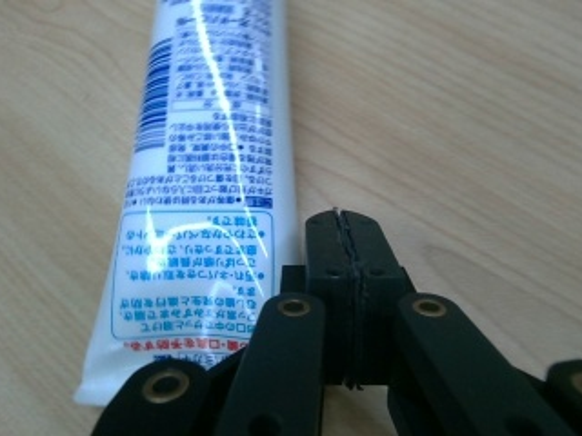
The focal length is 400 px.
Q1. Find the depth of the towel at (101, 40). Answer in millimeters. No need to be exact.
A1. I don't see any towel in this image.

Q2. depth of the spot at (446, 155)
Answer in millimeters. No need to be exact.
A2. That's 125 mm.

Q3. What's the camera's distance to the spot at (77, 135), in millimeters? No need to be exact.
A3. Approximately 140 mm.

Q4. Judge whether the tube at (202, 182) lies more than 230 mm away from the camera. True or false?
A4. false

